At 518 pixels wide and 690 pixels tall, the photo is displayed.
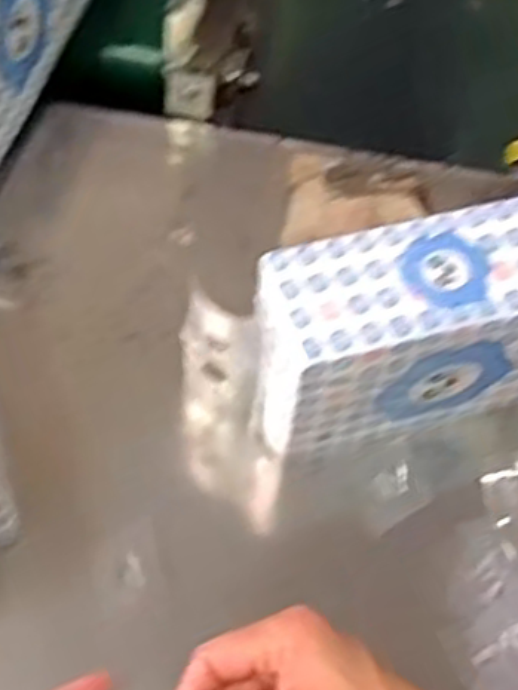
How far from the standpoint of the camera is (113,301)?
82.2 cm

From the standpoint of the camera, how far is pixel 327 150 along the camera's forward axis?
0.938m

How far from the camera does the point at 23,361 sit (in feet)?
2.594

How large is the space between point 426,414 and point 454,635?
0.557 ft

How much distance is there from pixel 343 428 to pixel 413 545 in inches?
3.95

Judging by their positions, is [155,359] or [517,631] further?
[155,359]

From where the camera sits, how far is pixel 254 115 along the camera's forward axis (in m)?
1.765

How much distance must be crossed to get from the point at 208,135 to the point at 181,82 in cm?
5.5

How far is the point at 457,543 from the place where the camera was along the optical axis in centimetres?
71.6

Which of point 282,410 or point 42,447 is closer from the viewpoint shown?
point 282,410

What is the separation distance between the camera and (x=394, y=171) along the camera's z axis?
3.035 ft

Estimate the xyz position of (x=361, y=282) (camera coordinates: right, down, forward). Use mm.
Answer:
(68, -41, 653)

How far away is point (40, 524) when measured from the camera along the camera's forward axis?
752mm

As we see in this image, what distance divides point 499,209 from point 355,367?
163 mm

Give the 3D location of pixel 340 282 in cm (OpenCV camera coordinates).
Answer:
(5.4, -4.1, 65.2)

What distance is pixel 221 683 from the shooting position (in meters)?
0.432

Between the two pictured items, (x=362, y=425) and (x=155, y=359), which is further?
(x=155, y=359)

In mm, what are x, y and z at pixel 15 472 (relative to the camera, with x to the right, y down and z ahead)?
(-195, 103, 763)

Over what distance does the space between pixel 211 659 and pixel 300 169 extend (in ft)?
1.892

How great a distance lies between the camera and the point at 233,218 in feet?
2.862

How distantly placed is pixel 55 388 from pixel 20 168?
0.875 feet
